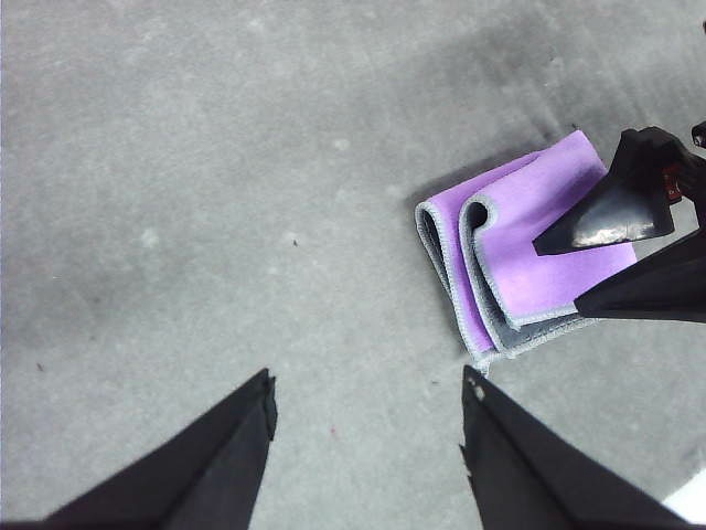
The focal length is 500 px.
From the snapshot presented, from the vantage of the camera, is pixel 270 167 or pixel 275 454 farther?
pixel 270 167

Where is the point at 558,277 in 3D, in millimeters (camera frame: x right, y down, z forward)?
(127, 9, 334)

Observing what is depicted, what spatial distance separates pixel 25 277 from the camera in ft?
0.880

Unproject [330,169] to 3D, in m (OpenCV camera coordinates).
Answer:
(-0.023, -0.060, 0.318)

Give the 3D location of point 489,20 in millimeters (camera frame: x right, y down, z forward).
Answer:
(87, -174, 360)

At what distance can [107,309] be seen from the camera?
10.88 inches

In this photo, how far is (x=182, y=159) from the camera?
29.6cm

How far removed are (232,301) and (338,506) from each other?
0.134 meters

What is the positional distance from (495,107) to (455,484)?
0.252m

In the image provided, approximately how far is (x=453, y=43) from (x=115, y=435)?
0.324 meters

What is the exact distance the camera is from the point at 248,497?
0.337 ft

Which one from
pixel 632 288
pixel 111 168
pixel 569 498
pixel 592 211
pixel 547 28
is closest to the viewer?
pixel 569 498

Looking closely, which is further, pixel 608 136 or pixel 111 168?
pixel 608 136

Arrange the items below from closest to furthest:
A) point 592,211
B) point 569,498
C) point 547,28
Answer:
1. point 569,498
2. point 592,211
3. point 547,28

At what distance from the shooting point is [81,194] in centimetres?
28.0

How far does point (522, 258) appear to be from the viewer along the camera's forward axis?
32.8 cm

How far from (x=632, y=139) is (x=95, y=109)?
0.291 meters

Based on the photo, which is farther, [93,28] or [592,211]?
[93,28]

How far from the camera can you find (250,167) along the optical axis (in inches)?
12.04

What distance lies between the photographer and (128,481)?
0.077 meters

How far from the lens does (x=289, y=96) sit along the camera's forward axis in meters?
0.317

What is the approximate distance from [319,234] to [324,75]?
104 mm

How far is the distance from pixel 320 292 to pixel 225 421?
210mm
